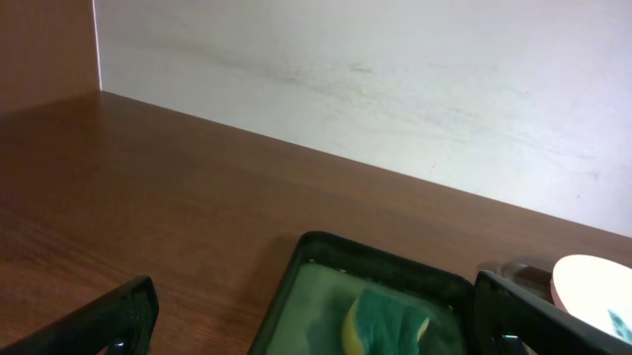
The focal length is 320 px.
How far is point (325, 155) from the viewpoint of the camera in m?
0.629

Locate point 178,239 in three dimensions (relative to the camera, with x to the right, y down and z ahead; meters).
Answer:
(-0.149, 0.065, 0.342)

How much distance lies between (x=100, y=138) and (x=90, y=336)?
0.520 m

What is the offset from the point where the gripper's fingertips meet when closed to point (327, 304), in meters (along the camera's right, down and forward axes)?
(0.011, 0.087, 0.211)

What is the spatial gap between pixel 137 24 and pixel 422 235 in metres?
0.633

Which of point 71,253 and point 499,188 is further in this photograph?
point 499,188

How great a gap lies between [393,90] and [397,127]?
6.9cm

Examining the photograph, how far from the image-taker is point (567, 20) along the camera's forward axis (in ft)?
1.556

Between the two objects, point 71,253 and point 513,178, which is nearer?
point 71,253

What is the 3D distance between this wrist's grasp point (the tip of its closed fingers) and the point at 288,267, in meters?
0.226

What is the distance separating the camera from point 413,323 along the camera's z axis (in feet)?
0.886

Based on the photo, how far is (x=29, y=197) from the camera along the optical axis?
345 millimetres

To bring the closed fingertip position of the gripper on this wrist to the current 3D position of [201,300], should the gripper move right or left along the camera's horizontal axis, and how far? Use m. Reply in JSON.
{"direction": "left", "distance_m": 0.101}

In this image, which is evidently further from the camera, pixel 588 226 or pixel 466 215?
pixel 588 226

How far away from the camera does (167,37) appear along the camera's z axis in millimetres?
602

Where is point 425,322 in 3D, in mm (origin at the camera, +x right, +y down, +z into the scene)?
(92, 124, 272)

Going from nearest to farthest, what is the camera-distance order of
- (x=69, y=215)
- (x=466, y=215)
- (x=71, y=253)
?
(x=71, y=253), (x=69, y=215), (x=466, y=215)

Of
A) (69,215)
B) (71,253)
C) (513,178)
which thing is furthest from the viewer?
(513,178)

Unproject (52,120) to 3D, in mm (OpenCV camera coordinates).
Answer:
(-423, -93, 508)

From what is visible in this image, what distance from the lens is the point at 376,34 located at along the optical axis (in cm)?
53.2

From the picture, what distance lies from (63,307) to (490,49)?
0.625m

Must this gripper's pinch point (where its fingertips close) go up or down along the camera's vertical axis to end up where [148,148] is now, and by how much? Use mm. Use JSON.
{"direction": "up", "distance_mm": 81}

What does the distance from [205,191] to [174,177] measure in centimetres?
5.3

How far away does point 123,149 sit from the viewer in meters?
0.478

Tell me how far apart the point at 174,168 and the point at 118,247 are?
0.567 feet

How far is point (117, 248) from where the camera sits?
1.020ft

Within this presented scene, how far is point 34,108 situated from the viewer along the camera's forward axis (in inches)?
20.77
